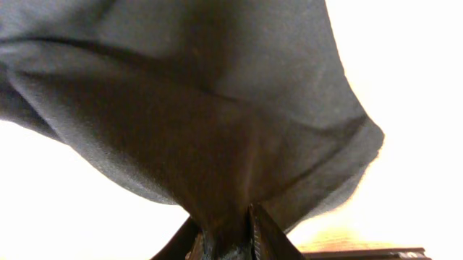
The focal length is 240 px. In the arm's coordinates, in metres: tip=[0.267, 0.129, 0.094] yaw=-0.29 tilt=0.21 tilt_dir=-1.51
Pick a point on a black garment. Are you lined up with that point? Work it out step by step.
Black garment: pixel (190, 90)
Spot straight below the gripper: (220, 94)
Offset right in the image ≈ -0.022 m
Offset up in the image ≈ 0.004 m
Image right, in the arm's axes = (cos(yaw), sin(yaw)) = (cos(-0.29), sin(-0.29)) = (0.958, -0.286)
Image up, in the arm's axes = (-sin(yaw), cos(yaw)) = (0.286, 0.958)
Move = offset right × image right + offset up × image up = -0.022 × (0.958, -0.286) + 0.004 × (0.286, 0.958) = (-0.020, 0.010) m
Goal = tip + move = (0.267, 0.129) + (-0.020, 0.010) = (0.247, 0.139) m
Length of the move = √((-0.020)² + 0.010²) = 0.022 m
Lined up (within 0.02 m)? 0.022 ≥ 0.02, so no
